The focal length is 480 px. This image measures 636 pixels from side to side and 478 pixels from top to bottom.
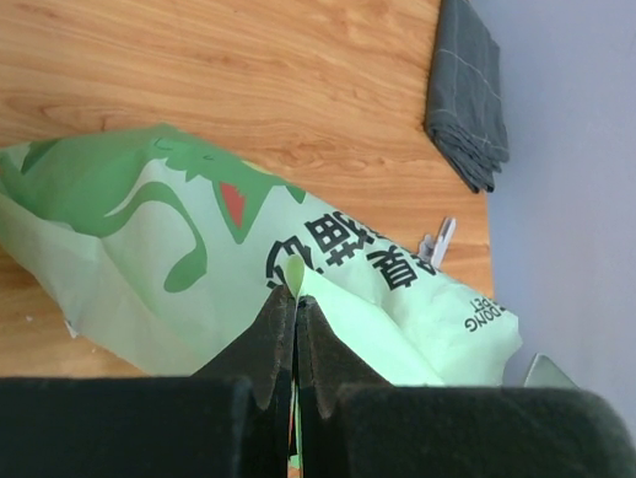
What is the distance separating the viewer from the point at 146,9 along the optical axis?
0.372 metres

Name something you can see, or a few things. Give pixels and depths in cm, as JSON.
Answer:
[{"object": "light green bag", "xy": [144, 240], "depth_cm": 18.4}]

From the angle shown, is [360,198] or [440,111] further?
[440,111]

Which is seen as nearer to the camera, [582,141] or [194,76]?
[194,76]

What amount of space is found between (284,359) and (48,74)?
0.316 m

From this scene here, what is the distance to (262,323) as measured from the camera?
0.113 m

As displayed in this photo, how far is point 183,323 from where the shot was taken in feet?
0.601

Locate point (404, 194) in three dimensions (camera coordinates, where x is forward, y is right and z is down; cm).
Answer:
(60.4, 10.7, -5.5)

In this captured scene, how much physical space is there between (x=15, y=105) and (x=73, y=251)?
159 mm

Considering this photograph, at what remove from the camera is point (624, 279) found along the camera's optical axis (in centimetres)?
67.8

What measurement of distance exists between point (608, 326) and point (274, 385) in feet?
2.463

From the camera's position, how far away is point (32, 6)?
31.2 cm

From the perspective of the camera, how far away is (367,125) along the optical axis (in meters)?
0.560

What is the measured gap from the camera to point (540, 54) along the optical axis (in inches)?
29.61

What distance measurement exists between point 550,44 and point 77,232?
767mm

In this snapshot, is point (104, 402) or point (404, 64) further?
point (404, 64)

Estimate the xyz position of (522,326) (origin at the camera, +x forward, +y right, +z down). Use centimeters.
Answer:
(77.6, 32.6, 14.0)

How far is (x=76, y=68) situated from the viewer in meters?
0.331
